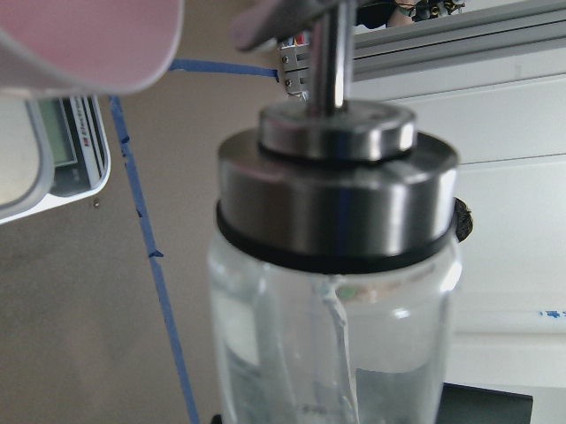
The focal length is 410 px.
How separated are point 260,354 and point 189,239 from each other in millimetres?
119

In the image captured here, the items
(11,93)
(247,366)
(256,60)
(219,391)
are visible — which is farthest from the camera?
(256,60)

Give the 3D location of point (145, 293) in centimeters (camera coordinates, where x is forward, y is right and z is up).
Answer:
(27.0, -9.2, -5.5)

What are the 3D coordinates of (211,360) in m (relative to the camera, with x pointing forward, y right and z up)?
(0.346, -0.061, -0.127)

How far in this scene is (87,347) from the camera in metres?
0.221

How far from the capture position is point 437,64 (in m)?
0.531

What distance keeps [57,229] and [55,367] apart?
0.068m

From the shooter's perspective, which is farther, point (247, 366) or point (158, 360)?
point (158, 360)

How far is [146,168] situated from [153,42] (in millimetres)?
195

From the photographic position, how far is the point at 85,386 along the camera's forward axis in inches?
8.55

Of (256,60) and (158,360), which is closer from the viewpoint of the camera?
(158,360)

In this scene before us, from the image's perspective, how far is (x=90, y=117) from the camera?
0.677 ft

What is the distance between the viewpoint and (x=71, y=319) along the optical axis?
21.2 cm

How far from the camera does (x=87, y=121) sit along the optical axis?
204 millimetres

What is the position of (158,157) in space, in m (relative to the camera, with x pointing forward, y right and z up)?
(0.296, -0.091, 0.038)

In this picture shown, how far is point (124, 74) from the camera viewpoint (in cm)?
8.7

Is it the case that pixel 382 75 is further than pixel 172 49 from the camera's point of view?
Yes

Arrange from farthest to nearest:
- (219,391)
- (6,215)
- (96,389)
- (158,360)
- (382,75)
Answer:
(382,75) > (219,391) > (158,360) > (96,389) > (6,215)

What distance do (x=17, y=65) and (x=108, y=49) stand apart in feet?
0.115

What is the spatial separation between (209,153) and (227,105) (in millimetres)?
72

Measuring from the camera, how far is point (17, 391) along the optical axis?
0.180 m

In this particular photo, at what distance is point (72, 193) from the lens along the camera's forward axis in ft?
0.628

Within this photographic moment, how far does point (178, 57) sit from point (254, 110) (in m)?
0.160
